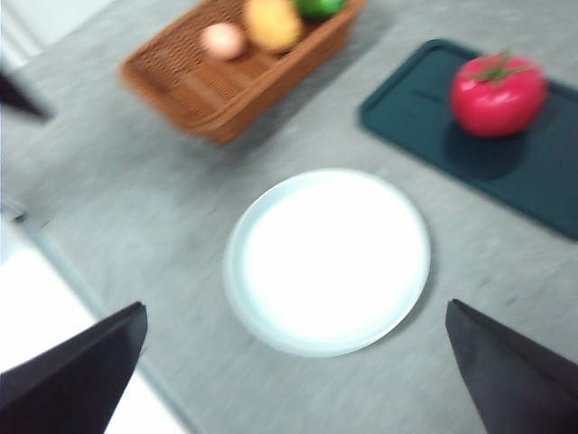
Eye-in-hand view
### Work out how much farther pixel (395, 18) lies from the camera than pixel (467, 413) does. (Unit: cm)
24.1 centimeters more distance.

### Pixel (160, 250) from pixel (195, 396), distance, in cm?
Around 15.7 centimeters.

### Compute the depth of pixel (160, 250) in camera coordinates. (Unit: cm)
Close to 43.8 centimeters.

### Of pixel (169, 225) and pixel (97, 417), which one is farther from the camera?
Pixel (169, 225), I'd say.

